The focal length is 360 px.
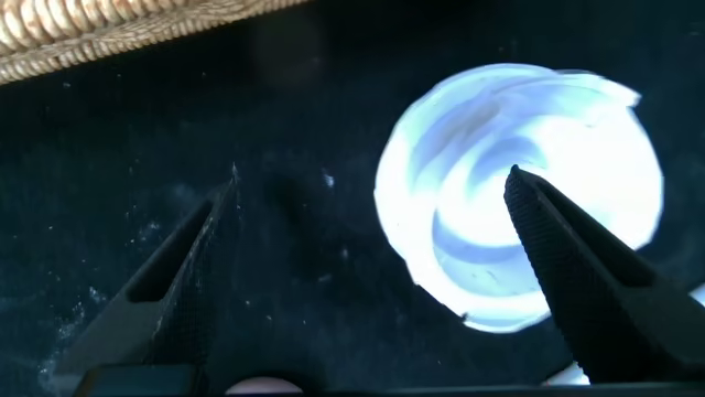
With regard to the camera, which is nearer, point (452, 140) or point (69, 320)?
point (452, 140)

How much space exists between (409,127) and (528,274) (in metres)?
0.08

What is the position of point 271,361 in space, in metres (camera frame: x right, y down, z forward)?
(-0.039, 0.087, 0.189)

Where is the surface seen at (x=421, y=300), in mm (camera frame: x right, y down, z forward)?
(39, 53, 184)

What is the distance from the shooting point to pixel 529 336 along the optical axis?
20.1cm

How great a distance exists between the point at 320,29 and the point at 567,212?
10.3cm

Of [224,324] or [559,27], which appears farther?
[224,324]

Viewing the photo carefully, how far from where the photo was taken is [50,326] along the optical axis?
16.8cm

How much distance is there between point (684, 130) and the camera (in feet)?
0.53

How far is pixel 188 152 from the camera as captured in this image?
14.5cm

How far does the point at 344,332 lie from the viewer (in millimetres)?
187

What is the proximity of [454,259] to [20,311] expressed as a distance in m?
0.20

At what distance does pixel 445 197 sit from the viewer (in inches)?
5.29

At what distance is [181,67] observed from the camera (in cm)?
13.2

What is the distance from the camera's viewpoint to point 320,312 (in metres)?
0.18

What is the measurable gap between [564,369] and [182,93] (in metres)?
0.26

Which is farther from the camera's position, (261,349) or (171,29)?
(261,349)

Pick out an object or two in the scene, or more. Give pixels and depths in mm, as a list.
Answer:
- flat white disc (468, 199): 135 mm
